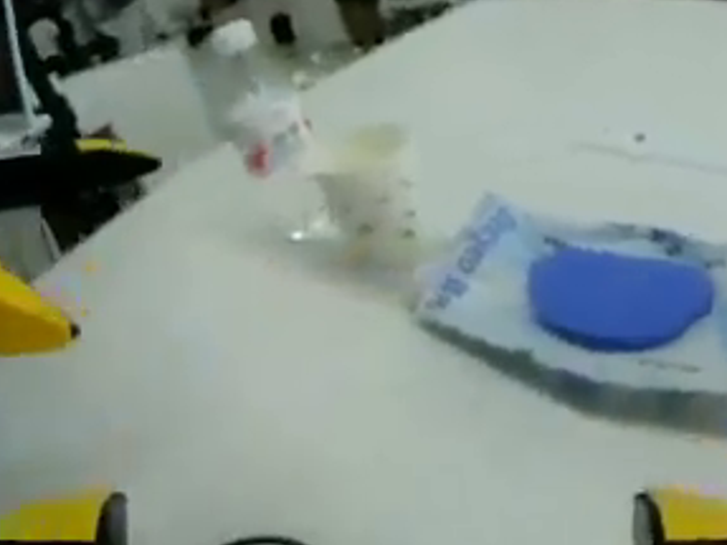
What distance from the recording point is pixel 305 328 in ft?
1.122

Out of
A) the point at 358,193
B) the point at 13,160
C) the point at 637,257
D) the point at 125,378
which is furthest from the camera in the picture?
the point at 125,378

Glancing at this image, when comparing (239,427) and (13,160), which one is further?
(239,427)

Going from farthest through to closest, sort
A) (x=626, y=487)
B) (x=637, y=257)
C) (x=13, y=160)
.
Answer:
1. (x=637, y=257)
2. (x=13, y=160)
3. (x=626, y=487)

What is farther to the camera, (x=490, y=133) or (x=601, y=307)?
(x=490, y=133)

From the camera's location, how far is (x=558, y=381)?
25.1cm

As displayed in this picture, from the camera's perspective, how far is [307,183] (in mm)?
510

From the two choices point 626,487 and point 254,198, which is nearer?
point 626,487

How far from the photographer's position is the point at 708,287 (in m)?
0.238

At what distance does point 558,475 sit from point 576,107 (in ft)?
1.265

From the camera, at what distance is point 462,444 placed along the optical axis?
0.786 feet

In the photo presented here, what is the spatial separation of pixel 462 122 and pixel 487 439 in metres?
0.366

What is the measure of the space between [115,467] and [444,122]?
0.435 meters

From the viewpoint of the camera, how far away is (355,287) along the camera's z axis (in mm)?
360

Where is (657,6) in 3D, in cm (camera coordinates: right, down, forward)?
(47.8, -43.5, 70.5)

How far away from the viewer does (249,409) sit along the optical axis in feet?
0.981

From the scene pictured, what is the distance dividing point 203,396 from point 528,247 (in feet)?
0.726

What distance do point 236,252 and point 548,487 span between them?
32.0cm

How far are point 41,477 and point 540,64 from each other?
65.8cm

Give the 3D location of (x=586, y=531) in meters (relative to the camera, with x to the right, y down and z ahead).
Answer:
(0.089, 0.105, 0.186)

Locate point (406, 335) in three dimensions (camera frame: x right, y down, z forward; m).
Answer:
(0.025, 0.037, 0.309)

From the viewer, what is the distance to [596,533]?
0.183m

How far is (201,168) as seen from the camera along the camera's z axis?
2.104ft
